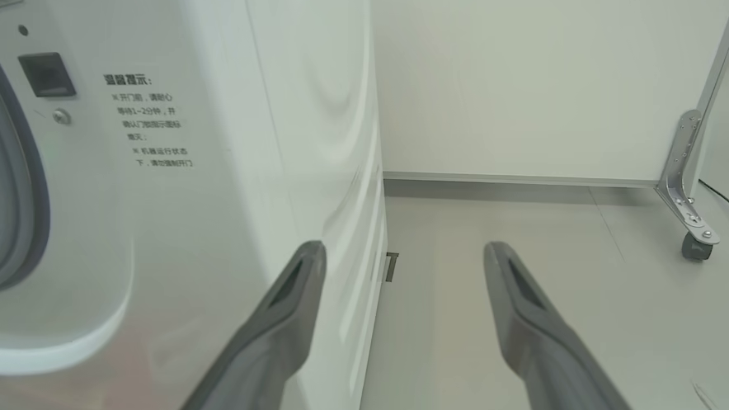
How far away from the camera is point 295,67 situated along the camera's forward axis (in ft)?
0.955

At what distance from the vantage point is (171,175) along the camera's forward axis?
21.4cm

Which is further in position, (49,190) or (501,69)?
(501,69)

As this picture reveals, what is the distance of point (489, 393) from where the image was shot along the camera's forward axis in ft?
1.762

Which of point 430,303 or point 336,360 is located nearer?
point 336,360

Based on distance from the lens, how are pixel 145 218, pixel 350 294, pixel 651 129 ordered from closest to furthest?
pixel 145 218 → pixel 350 294 → pixel 651 129

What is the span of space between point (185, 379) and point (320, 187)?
0.193 metres

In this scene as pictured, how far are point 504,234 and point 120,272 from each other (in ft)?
2.406

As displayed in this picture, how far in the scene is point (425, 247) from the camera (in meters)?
0.838

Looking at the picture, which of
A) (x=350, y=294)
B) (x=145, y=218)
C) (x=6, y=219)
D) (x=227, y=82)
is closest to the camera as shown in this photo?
(x=227, y=82)

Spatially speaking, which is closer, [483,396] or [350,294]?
[350,294]

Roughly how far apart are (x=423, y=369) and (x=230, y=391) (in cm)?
56.9

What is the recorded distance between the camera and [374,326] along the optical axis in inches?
26.10

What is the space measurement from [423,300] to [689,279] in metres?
0.492

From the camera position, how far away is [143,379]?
12.90 inches

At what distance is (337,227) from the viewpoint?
416 millimetres

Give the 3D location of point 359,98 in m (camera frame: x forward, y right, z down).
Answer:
(0.528, -0.008, -0.135)

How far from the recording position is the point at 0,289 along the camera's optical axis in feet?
1.040

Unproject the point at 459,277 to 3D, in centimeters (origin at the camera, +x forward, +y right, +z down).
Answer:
(75.1, 17.9, 13.6)

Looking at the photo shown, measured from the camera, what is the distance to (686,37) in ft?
2.270

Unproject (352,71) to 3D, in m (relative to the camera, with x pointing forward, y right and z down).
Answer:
(0.483, -0.015, -0.153)

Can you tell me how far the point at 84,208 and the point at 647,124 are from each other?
912 mm

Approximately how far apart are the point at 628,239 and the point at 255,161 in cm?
83.7
